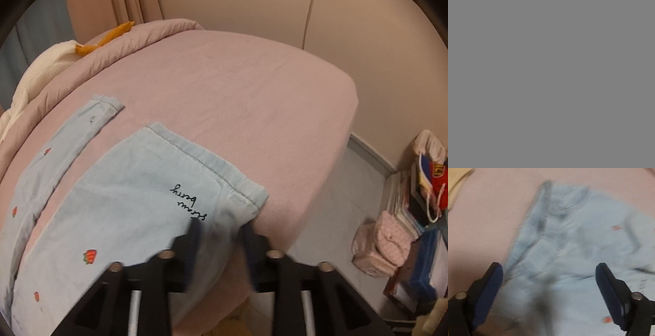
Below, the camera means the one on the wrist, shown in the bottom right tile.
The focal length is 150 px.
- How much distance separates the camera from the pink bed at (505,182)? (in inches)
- It's about 9.3 inches away.
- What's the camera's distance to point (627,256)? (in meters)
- Its depth is about 0.273 meters.
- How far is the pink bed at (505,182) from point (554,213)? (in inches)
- My estimate is 4.0 inches.
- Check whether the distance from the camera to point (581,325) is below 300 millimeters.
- yes
